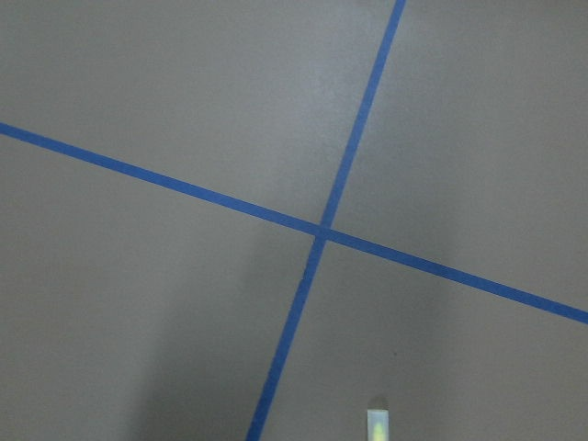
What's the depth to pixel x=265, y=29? about 425 millimetres
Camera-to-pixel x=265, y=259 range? about 362 millimetres
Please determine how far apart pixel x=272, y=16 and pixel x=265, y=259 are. about 250 millimetres
